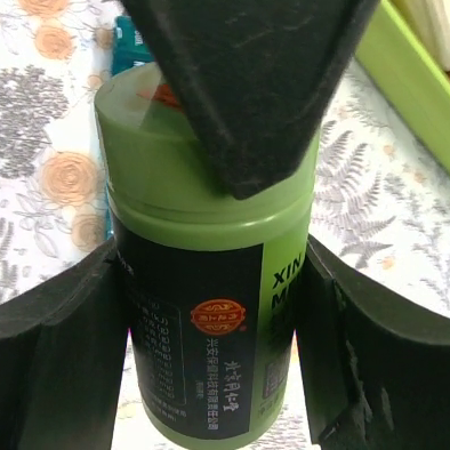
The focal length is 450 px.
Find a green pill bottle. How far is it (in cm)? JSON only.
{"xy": [211, 262], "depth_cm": 9.1}
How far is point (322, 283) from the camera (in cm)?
10.4
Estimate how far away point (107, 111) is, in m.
0.086
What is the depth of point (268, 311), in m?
0.105
